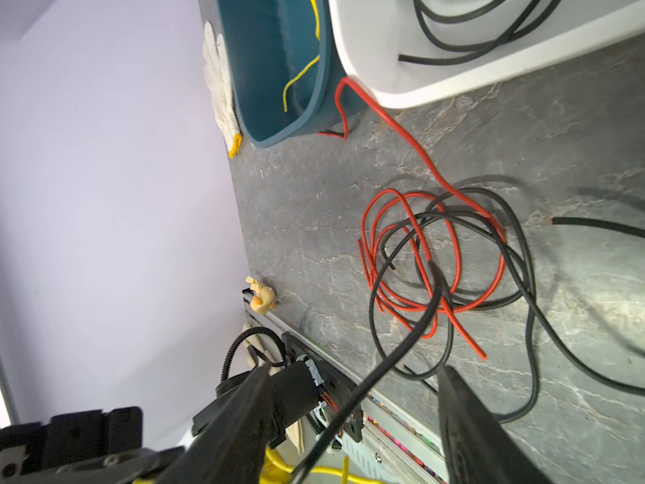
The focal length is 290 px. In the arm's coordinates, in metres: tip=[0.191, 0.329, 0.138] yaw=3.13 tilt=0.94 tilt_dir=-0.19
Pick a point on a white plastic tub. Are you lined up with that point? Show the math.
White plastic tub: pixel (373, 13)
Going straight down, the gripper lands at: (520, 268)
Gap right in the picture ≈ -0.080 m
Gap up in the picture ≈ 0.127 m
Picture right, in the arm's axes = (cos(yaw), sin(yaw)) = (cos(3.13), sin(3.13)) = (-1.000, 0.012)
Picture up, in the arm's axes = (-sin(yaw), cos(yaw)) = (-0.012, -1.000)
Move = gap right × picture right + gap up × picture up = -0.080 × (-1.000, 0.012) + 0.127 × (-0.012, -1.000) = (0.078, -0.128) m
New position = tip + move = (0.191, 0.329) + (0.078, -0.128) = (0.269, 0.201) m
Distance to move = √(0.078² + (-0.128)²) = 0.150 m
Lined up (within 0.02 m)? 0.150 ≥ 0.02, so no
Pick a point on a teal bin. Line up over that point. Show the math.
Teal bin: pixel (268, 18)
Going straight down, the gripper lands at: (520, 268)
Gap right in the picture ≈ -0.264 m
Gap up in the picture ≈ 0.164 m
Picture right, in the arm's axes = (cos(yaw), sin(yaw)) = (cos(3.13), sin(3.13)) = (-1.000, 0.012)
Picture up, in the arm's axes = (-sin(yaw), cos(yaw)) = (-0.012, -1.000)
Move = gap right × picture right + gap up × picture up = -0.264 × (-1.000, 0.012) + 0.164 × (-0.012, -1.000) = (0.262, -0.167) m
New position = tip + move = (0.191, 0.329) + (0.262, -0.167) = (0.453, 0.162) m
Distance to move = √(0.262² + (-0.167)²) = 0.311 m
Lined up before the move (within 0.02 m)? 0.311 ≥ 0.02, so no
